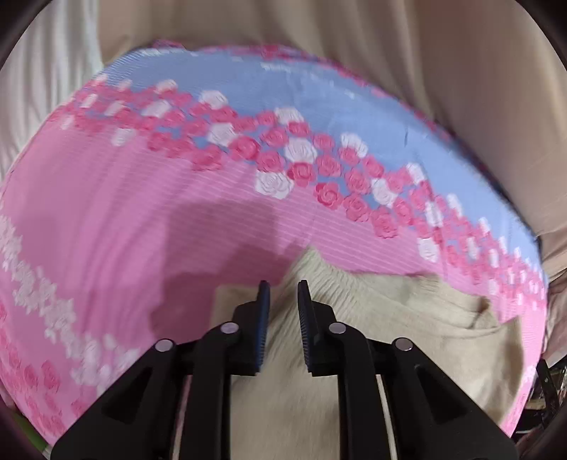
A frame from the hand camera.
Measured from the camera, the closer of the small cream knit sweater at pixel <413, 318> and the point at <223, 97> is the small cream knit sweater at pixel <413, 318>.
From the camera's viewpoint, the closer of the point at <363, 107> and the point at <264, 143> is the point at <264, 143>.
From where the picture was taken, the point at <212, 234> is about 17 centimetres away.
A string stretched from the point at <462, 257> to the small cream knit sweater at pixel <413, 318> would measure 15 centimetres.
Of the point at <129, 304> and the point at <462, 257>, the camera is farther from the point at <462, 257>.
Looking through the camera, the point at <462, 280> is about 21 centimetres away.
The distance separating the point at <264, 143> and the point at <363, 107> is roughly 19 centimetres.
